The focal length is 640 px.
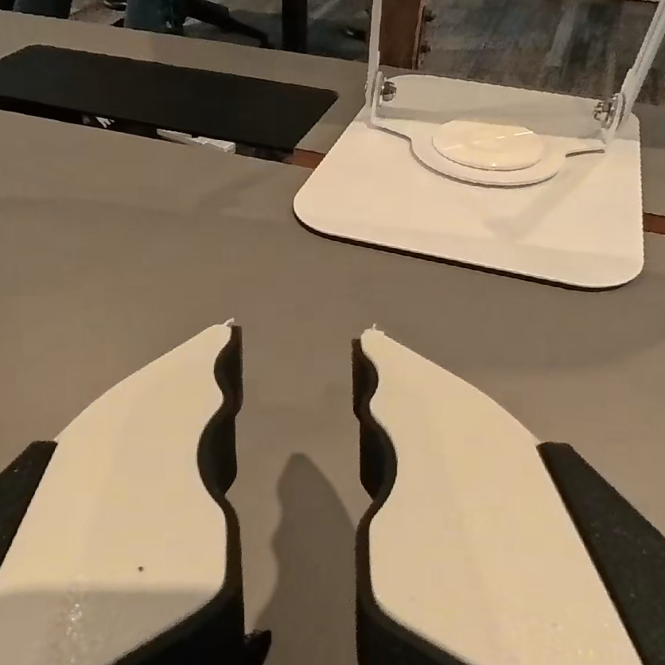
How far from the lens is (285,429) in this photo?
0.220 m

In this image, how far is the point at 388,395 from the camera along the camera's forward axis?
10.4cm

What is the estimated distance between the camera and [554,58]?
2.633 metres

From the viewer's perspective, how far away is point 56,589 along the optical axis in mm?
68

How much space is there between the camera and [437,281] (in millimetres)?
293

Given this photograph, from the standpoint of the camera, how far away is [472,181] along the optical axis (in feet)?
1.172

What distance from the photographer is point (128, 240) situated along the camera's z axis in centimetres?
30.7

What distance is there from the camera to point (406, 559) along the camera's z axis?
7.4 cm

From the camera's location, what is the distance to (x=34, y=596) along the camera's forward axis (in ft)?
0.219
